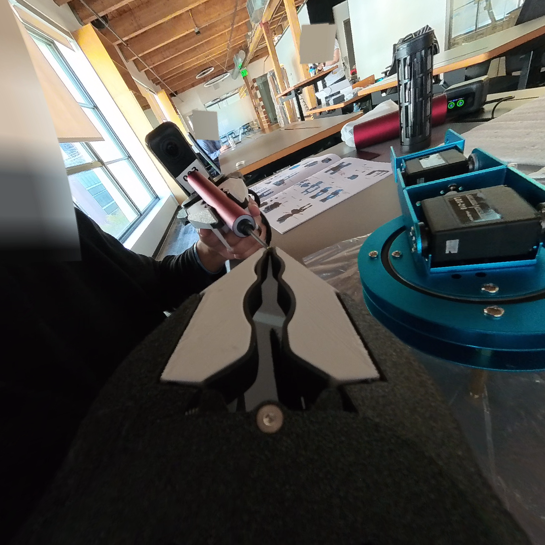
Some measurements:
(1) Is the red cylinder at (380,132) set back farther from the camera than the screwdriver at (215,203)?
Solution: yes
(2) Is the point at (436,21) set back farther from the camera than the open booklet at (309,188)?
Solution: yes
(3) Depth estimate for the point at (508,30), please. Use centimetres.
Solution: approx. 144.2 centimetres
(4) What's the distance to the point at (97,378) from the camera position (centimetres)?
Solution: approx. 27.4 centimetres
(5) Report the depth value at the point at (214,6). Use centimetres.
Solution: approx. 494.4 centimetres
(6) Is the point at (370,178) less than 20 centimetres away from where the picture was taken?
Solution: no
